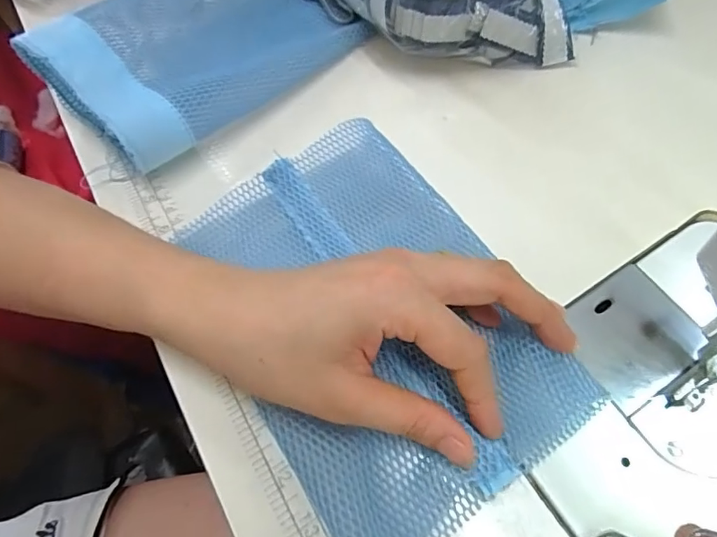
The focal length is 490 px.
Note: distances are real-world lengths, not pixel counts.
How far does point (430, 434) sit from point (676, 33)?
1.112 feet

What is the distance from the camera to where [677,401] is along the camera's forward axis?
0.225 meters

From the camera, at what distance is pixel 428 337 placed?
19.4cm

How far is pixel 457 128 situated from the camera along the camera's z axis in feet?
1.049

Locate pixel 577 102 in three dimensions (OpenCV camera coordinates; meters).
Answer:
(0.152, -0.115, 0.322)

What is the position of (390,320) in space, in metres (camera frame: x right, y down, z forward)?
(0.013, 0.020, 0.190)

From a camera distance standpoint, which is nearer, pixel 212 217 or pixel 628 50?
pixel 212 217

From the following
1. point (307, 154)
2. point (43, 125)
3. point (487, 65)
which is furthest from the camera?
point (43, 125)

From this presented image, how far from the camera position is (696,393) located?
0.222 metres

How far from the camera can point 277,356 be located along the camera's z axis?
19.8 centimetres

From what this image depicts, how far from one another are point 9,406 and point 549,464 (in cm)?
57.2

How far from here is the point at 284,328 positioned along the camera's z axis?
196 mm

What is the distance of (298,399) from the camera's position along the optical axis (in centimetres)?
20.5

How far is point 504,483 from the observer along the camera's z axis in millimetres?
213

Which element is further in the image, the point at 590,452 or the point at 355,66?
the point at 355,66

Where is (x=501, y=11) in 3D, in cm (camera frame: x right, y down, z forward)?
(9.3, -16.7, 30.4)

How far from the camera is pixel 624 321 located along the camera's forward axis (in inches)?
9.70

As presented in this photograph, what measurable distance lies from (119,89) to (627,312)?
30.2cm

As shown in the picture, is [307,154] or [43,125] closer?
[307,154]

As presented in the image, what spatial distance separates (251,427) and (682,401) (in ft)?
0.669

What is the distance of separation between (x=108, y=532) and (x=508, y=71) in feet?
1.380

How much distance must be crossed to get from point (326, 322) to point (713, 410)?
188 millimetres

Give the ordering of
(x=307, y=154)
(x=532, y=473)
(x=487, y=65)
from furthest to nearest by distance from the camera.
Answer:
(x=487, y=65) → (x=307, y=154) → (x=532, y=473)
